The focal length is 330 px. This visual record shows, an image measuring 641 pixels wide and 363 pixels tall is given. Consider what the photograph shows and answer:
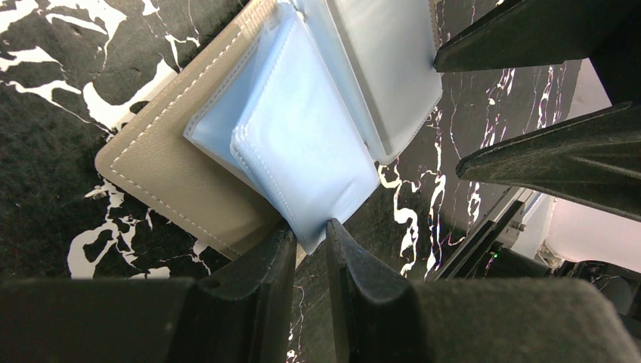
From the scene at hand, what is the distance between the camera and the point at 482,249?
36.6 centimetres

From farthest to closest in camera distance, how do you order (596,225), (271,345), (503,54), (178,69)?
(596,225) → (503,54) → (178,69) → (271,345)

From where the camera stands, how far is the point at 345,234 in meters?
0.119

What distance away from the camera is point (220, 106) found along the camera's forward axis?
0.328ft

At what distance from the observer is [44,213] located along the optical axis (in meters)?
0.089

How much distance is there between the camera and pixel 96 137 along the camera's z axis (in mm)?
92

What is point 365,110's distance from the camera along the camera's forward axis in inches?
5.70

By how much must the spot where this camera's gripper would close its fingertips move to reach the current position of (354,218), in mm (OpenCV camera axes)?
(25, 2, 39)

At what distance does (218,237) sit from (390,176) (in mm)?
117

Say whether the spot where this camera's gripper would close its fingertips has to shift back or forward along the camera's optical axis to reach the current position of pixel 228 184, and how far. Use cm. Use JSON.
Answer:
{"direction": "back", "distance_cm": 3.4}

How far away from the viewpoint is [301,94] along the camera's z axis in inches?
4.37

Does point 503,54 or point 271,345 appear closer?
point 271,345

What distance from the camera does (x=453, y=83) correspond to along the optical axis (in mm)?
216

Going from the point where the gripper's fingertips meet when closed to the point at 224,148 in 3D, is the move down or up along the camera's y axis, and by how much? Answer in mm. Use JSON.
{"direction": "up", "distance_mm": 29}

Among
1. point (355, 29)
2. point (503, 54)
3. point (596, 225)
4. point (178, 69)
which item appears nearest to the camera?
point (178, 69)

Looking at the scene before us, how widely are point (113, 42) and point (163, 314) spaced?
0.282 ft

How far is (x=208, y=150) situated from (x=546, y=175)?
0.130m

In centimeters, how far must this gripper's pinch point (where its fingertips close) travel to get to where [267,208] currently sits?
2.8

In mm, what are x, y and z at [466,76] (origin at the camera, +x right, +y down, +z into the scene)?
(105, -75, 224)

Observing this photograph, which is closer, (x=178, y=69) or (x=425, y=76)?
(x=178, y=69)

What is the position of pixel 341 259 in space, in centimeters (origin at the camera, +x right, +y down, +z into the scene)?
(0.8, 2.1, 9.5)

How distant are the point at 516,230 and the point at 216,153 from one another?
45.2cm

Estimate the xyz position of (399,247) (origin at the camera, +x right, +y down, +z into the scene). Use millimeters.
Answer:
(62, 46, 239)

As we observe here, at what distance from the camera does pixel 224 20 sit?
106 mm

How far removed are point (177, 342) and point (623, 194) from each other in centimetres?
17.1

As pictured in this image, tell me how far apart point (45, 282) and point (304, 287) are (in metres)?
0.153

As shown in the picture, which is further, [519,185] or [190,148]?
[519,185]
